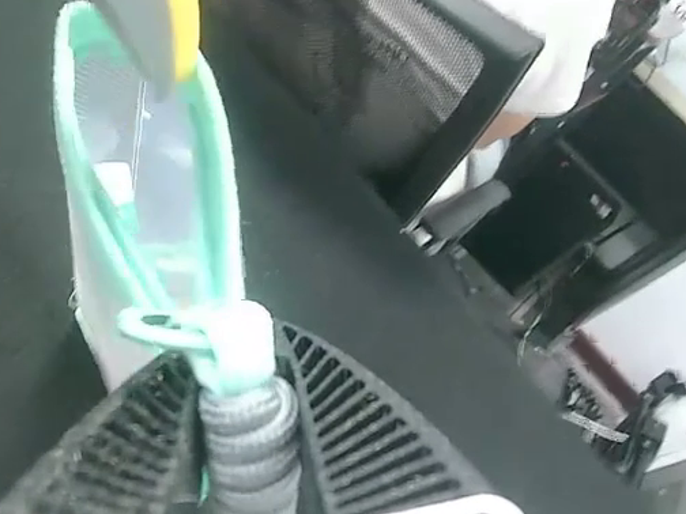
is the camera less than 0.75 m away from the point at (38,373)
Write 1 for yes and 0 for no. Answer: 1
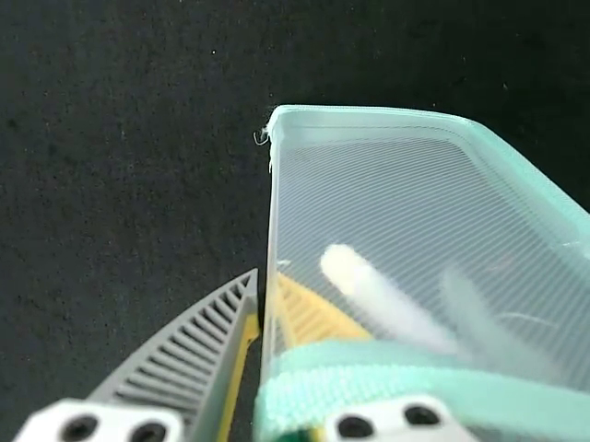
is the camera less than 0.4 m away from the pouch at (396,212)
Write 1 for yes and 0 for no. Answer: 1
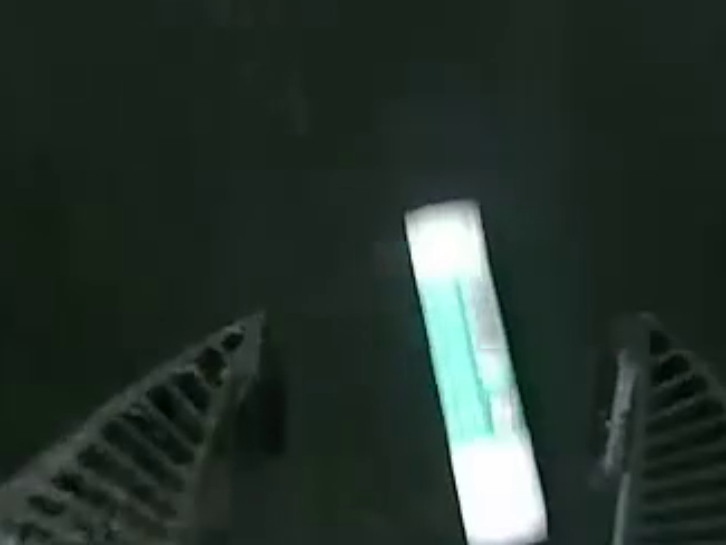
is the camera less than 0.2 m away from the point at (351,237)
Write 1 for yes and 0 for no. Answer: 0
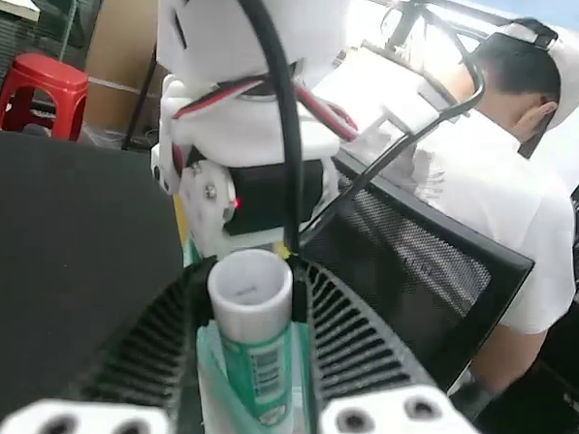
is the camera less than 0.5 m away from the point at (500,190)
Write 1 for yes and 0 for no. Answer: 0
